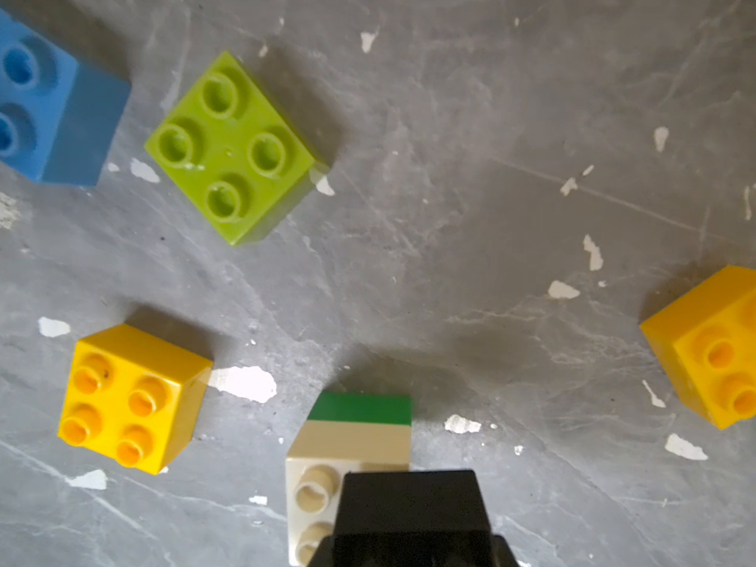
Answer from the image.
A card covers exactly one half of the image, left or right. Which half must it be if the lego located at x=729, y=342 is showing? left
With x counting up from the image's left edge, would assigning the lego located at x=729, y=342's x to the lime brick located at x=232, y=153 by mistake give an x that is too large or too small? too large
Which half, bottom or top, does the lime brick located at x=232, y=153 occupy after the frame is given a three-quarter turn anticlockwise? top
